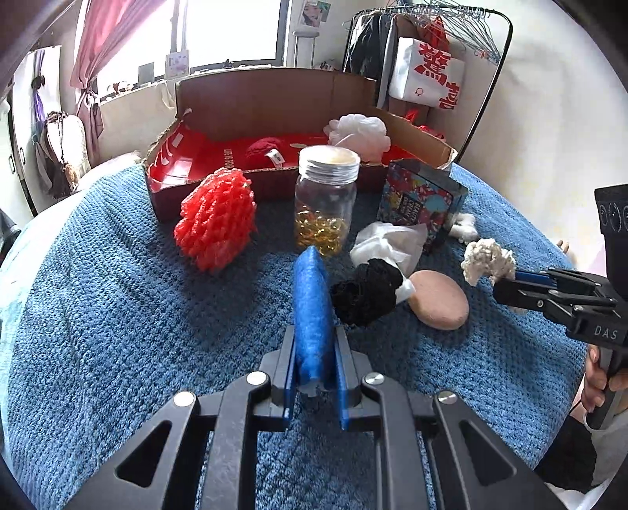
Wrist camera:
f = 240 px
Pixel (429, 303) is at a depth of 141 millimetres.
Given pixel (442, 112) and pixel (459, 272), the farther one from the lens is pixel (442, 112).
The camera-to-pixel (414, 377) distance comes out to 116 millimetres.
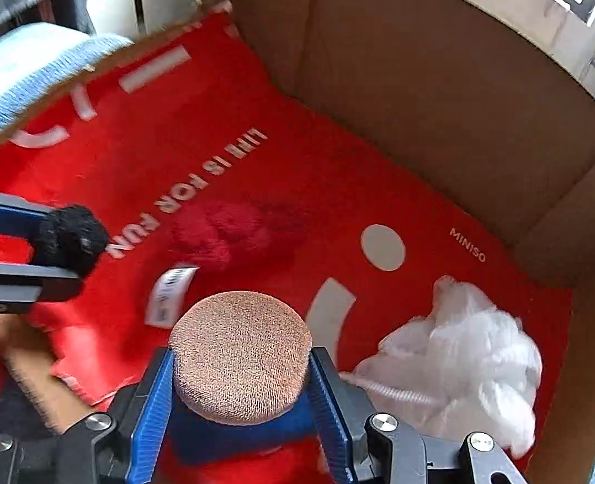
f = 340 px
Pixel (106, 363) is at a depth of 130 millimetres.
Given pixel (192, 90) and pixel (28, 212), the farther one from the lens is pixel (192, 90).
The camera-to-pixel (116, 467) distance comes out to 55 millimetres.
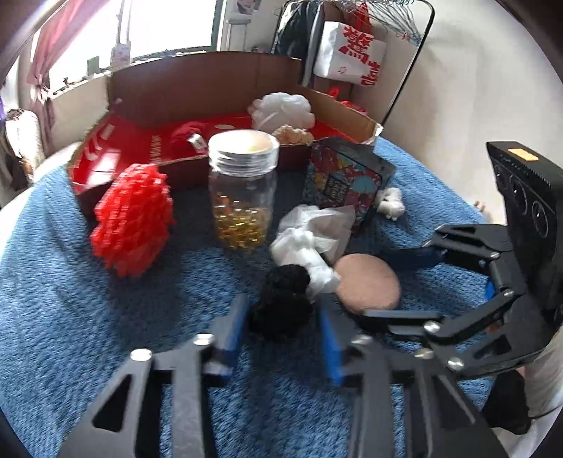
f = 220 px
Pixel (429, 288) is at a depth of 148 millimetres.
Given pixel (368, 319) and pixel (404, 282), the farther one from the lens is pixel (404, 282).
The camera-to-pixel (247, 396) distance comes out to 87 millimetres.
